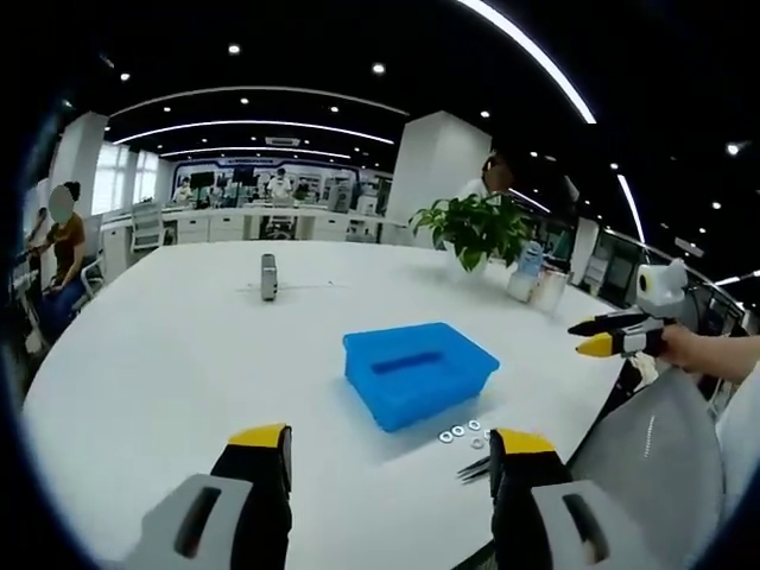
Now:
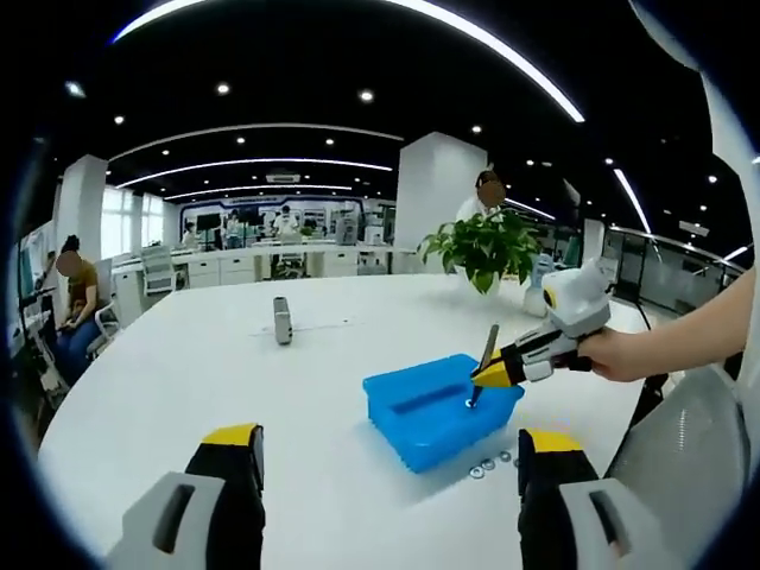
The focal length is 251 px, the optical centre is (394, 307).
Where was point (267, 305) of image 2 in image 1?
[255, 262]
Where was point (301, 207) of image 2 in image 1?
[296, 171]
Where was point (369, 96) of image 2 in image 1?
[381, 69]
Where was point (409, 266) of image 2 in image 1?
[398, 238]
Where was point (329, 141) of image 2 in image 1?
[334, 109]
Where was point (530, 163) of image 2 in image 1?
[533, 154]
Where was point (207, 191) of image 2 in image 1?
[204, 150]
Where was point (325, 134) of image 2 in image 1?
[331, 102]
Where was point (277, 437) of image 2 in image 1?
[255, 387]
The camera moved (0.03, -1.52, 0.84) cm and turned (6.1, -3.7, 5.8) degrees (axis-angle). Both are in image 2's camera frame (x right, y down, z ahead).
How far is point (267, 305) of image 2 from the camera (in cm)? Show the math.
Match in image 1: (255, 262)
Lens distortion: too large to triangulate
Depth by eye ≈ 67.2 cm
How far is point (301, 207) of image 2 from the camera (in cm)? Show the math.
Match in image 1: (296, 171)
Lens distortion: too large to triangulate
Depth by eye ≈ 496.6 cm
